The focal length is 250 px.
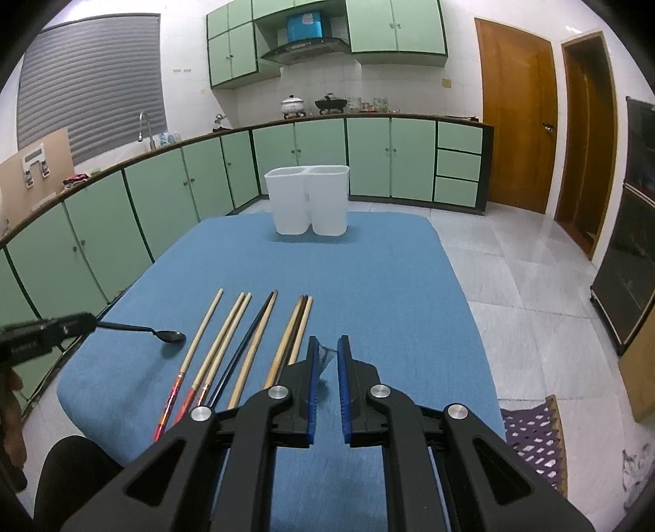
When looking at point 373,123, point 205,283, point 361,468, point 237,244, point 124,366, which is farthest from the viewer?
point 373,123

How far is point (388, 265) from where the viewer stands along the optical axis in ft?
1.26

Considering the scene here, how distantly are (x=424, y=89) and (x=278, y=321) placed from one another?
8.478 ft

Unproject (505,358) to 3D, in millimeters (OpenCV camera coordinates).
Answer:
(677, 301, 746)

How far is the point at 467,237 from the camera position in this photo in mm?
1514

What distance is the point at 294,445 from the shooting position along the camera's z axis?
64mm

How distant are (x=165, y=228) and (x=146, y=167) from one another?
17.89 inches

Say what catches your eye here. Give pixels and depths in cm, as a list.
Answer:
- black spoon [170, 337]: 27.0 cm
- white utensil holder [307, 201]: 45.2 cm
- blue cloth [368, 266]: 38.6 cm

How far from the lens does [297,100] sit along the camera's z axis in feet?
6.49

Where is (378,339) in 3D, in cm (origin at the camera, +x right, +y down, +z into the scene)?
(5.7, 6.7, 27.0)

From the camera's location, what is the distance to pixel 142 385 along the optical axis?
0.721 feet

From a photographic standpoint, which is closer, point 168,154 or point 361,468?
point 361,468

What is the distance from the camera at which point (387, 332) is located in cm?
27.7

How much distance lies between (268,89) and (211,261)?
2815 millimetres

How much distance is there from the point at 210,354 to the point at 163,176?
1642 millimetres

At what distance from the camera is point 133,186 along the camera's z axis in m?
1.13

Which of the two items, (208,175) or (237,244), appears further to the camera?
(208,175)

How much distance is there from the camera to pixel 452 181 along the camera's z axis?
1774mm
